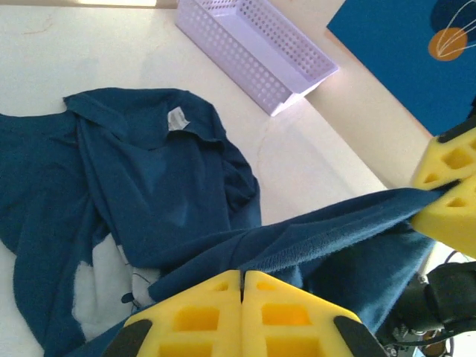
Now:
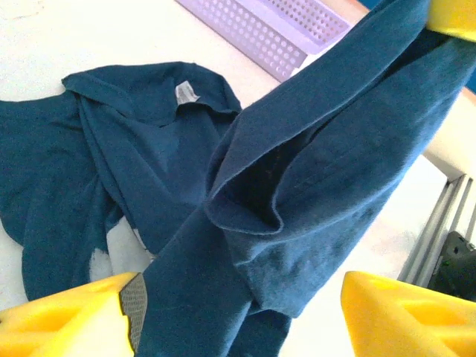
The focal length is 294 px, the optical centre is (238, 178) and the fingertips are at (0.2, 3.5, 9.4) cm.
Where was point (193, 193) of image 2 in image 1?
[175, 215]
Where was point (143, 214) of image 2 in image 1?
[128, 232]
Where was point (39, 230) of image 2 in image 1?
[32, 241]
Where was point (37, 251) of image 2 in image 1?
[28, 262]
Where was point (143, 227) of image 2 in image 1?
[127, 244]
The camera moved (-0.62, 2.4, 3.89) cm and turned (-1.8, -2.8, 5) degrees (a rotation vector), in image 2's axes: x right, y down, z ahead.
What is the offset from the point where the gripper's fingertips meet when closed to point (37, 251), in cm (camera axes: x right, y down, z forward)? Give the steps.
Match in image 1: (28, 262)
Lens distortion: small
Corrected for the turn = (28, 262) rotated by (1.8, 2.8, -5) degrees = (58, 266)
Disparity in x = 58 - 37 = 21 px
Pixels from centre = 58 - 238 = -180 px
Depth = (focal length * move right - pixels from centre * move ahead) / disparity = (294 * (-0.62) - (-180) * 3.89) / 21 = (-182.28 - (-700.2)) / 21 = 517.92 / 21 = 24.7 cm
Right of the camera: about -17.1 cm
Down from the camera: about 6.3 cm
From the fingertips = (right, down, depth) - fingertips = (-17.1, 6.3, 24.7) - (0.2, 3.5, 9.4) = (-17.3, 2.8, 15.3) cm
Between the fingers? no
